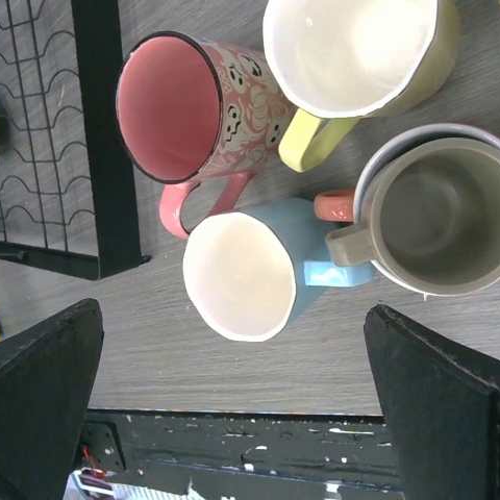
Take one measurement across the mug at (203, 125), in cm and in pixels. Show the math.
Actual size ≈ 12.5 cm
Endpoints: (149, 35), (243, 189)
Size in the image = sqrt((243 - 149)^2 + (189 - 35)^2) = 180 px
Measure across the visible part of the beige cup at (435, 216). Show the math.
Actual size ≈ 6.5 cm
Endpoints: (411, 288), (462, 138)
Size in the image = sqrt((462 - 411)^2 + (288 - 138)^2) = 158 px
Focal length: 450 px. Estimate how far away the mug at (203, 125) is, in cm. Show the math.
Depth = focal length * actual size / size in the image = 450 * 12.5 / 180 = 31.2 cm
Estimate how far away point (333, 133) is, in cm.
26.2
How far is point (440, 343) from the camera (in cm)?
10.2
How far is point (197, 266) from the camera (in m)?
0.295
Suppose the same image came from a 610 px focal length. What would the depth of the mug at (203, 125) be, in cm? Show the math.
Depth = focal length * actual size / size in the image = 610 * 12.5 / 180 = 42.4 cm
